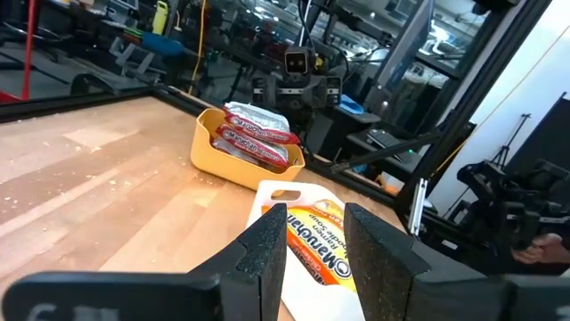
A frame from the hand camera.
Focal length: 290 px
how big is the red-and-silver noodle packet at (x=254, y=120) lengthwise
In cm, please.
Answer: around 13.3 cm
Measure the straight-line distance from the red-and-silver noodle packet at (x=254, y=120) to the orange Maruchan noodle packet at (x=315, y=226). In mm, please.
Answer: About 238 mm apart.
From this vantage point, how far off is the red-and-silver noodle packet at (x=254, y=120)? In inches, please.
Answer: I'd say 19.7 in.
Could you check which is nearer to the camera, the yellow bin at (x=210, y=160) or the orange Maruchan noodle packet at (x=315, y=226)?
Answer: The orange Maruchan noodle packet is nearer the lens.
